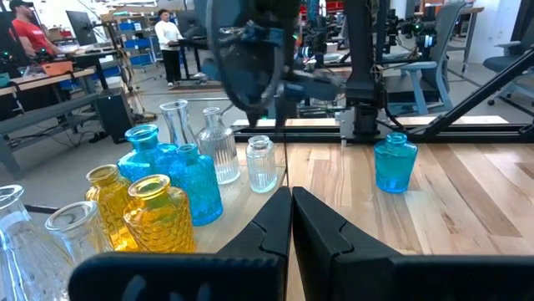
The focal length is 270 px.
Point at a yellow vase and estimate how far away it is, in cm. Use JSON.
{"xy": [156, 212], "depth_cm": 29.4}
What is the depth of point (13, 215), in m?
0.227
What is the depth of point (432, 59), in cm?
178.8
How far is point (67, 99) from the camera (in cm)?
343.3
